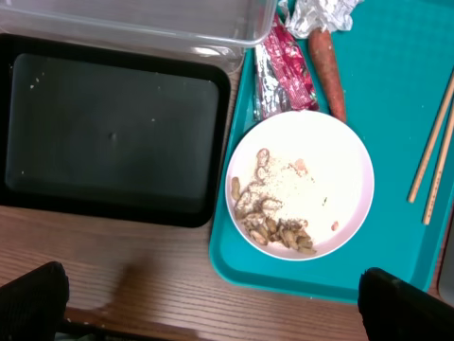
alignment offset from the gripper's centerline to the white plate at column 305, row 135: Right 11.3 cm and down 5.7 cm
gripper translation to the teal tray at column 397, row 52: Right 23.4 cm, up 3.7 cm and forward 34.6 cm
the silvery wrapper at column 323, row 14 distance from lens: 34.9 cm
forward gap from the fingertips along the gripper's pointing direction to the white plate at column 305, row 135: 29.3 cm
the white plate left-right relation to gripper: Right
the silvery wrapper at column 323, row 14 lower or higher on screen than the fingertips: Higher
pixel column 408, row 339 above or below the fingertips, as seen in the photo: Below
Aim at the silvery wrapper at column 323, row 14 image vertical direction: Up
